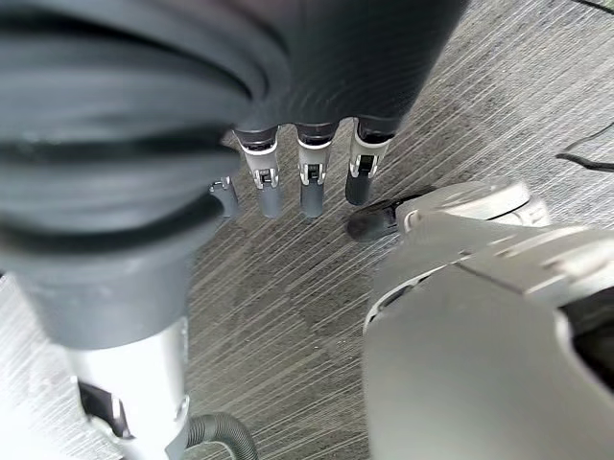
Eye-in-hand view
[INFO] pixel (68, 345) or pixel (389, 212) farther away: pixel (389, 212)
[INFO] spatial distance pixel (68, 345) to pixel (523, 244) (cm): 20
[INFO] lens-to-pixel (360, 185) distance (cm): 21
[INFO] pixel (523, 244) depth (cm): 16
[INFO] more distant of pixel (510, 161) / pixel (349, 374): pixel (349, 374)
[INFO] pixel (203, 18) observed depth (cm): 4
